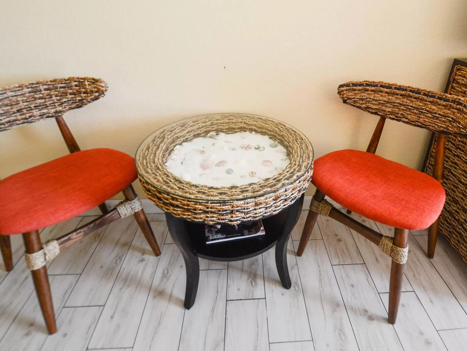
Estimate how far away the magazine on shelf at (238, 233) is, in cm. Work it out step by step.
Edge pixels: (205, 234), (264, 228)
Physical size ≈ 24.1 cm
Size in pixels = √((264 - 205)² + (234 - 228)²) = 59 px
Focal length ≈ 330 px
Depth = focal length × physical size / size in pixels = 330 × 24.1 / 59 = 134.8 cm
